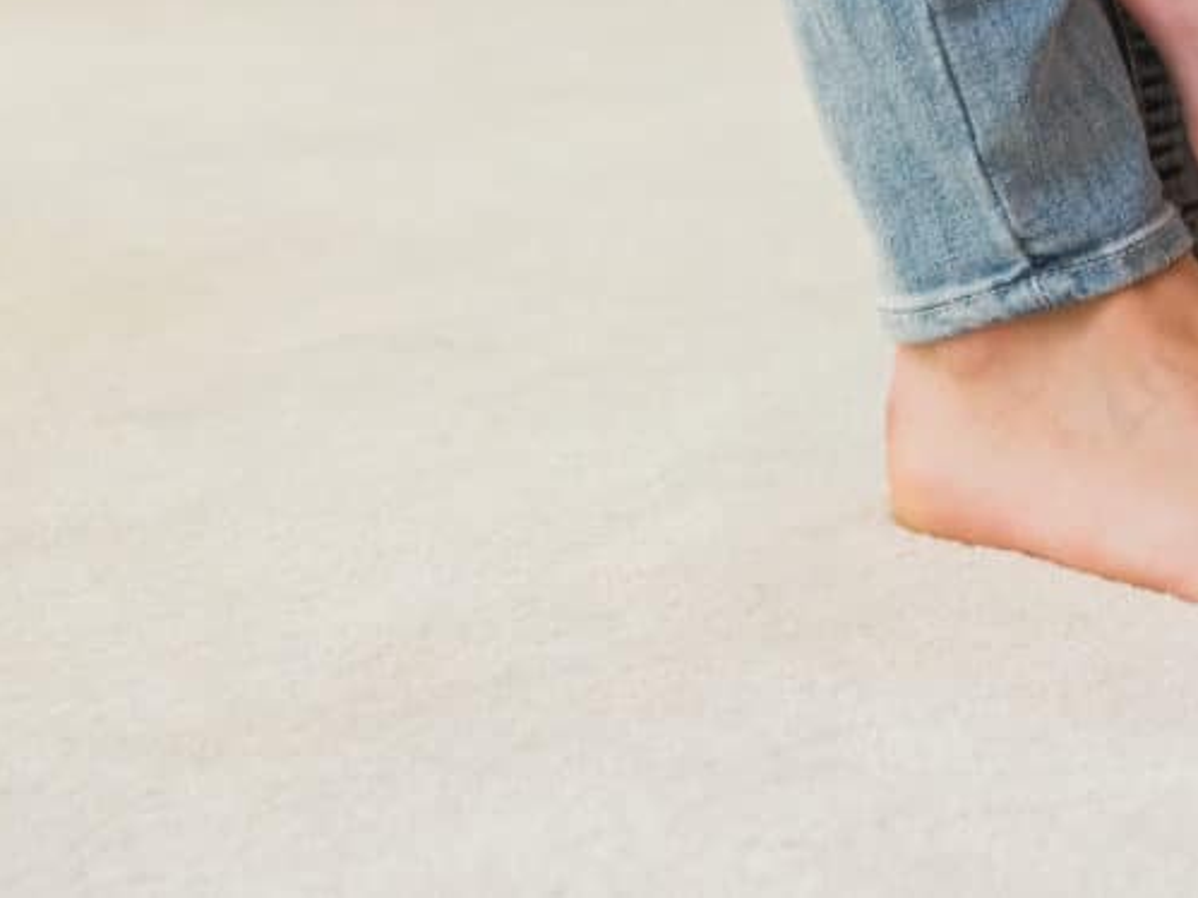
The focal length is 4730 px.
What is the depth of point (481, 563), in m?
1.426
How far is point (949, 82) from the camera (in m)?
1.412
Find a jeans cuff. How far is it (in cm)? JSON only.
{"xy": [1043, 284], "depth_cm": 143.5}
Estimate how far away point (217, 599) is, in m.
1.405
